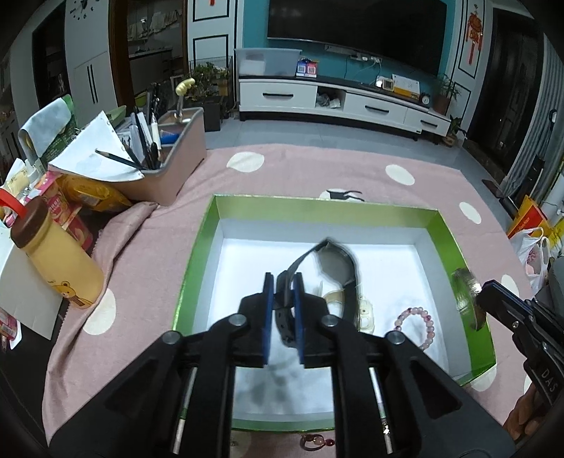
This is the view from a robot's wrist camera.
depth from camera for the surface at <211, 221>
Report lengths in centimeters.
21.0
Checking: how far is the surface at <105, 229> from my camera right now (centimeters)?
24.0
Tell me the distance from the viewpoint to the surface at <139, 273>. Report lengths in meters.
0.223
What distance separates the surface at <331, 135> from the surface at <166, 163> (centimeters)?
151.4
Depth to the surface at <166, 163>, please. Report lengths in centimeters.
26.9
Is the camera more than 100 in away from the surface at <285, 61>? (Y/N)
N
